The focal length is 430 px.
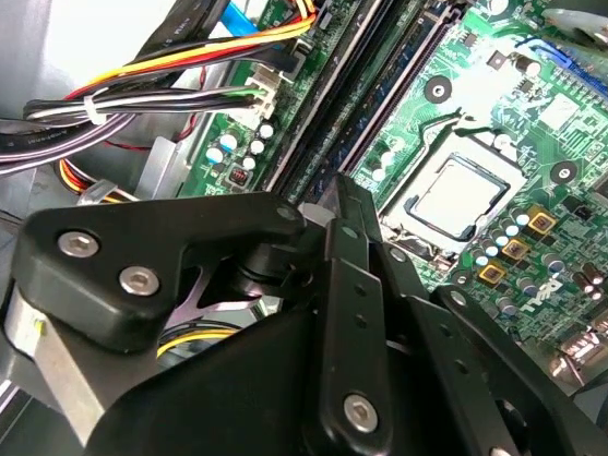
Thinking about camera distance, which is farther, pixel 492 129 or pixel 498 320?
pixel 498 320

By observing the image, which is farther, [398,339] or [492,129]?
[492,129]

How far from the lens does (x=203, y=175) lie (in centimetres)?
21.7

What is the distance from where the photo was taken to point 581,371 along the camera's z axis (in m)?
0.248

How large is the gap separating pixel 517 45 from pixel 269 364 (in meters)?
0.160

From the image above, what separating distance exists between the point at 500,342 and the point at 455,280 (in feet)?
0.436

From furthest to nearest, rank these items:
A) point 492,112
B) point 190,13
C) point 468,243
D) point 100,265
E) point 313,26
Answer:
point 468,243 > point 492,112 > point 313,26 > point 190,13 > point 100,265

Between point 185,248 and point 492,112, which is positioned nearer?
point 185,248

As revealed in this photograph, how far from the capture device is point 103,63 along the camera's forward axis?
0.209m

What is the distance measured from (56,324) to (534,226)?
208 millimetres

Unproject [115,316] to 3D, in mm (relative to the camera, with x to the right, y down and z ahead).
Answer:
(-30, 14, 69)

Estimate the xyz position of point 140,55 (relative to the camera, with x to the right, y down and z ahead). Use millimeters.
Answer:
(-53, -56, 140)

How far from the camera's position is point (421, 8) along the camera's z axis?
6.51 inches

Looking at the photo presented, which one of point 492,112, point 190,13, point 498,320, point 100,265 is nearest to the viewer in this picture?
point 100,265

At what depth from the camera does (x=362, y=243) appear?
4.77 inches

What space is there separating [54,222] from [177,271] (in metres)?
0.023

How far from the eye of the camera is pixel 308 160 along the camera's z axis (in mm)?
201

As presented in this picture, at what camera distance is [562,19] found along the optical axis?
0.138m

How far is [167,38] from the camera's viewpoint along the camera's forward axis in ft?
0.444

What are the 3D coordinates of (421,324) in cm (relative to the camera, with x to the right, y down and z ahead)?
(2.6, 2.1, 9.4)

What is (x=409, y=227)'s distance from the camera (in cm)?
21.8

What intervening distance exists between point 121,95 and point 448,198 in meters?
0.148

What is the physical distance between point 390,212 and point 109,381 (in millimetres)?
168
